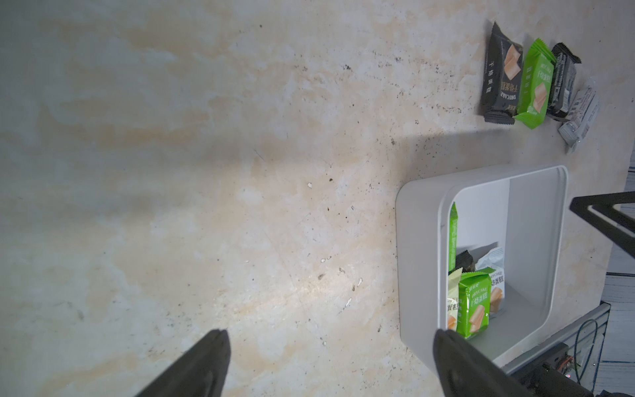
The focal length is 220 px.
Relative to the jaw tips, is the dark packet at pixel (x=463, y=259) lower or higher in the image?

Higher

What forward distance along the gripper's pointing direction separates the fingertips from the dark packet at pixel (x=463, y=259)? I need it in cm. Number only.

14.0

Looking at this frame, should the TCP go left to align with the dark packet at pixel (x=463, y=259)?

No

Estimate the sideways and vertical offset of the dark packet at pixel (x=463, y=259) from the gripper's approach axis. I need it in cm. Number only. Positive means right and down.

(16.6, 8.2)

